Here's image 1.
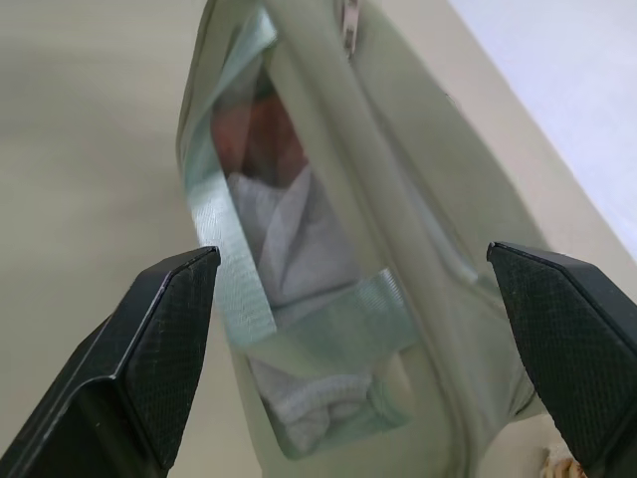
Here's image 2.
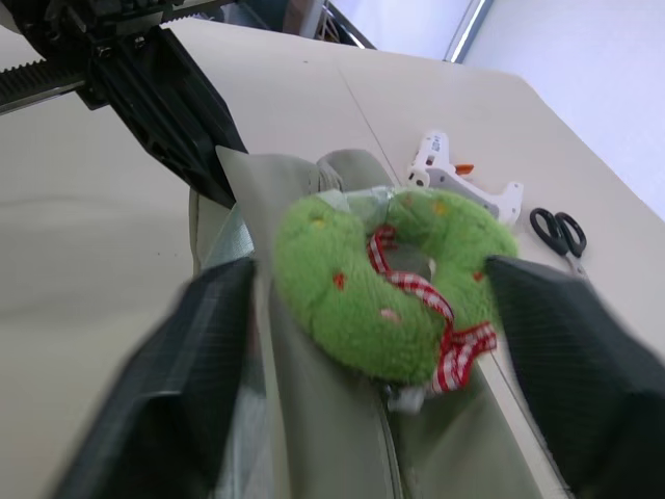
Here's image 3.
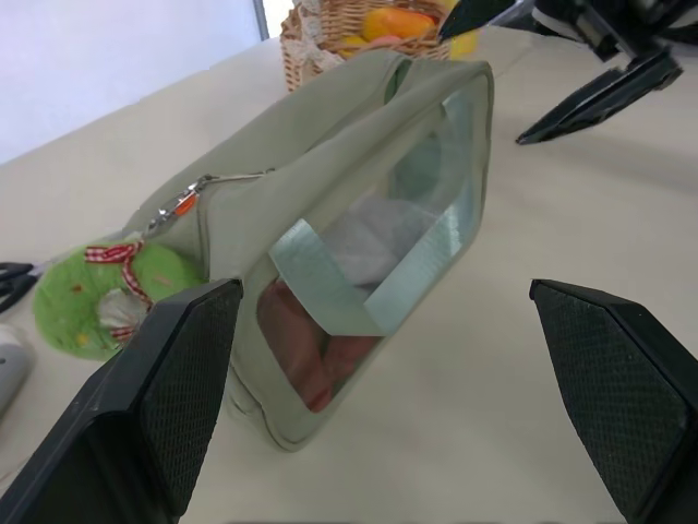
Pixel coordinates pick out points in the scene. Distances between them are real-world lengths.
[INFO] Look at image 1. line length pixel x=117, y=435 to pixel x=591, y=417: 3 inches.
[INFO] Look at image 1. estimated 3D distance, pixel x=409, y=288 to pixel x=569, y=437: 2 inches.
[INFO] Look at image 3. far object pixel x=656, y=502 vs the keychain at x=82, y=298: The keychain at x=82, y=298.
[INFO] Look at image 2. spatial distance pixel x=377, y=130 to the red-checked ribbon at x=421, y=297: 16 inches.
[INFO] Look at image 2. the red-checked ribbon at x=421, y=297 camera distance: 4 inches.
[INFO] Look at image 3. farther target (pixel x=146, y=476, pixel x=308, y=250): Pixel x=308, y=250.
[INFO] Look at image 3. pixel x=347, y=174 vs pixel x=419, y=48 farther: Pixel x=419, y=48.
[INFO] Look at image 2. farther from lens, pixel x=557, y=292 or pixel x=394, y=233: Pixel x=394, y=233.
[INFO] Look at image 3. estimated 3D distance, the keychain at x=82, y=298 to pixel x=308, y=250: 4 inches.
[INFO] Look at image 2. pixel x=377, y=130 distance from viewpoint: 19 inches.
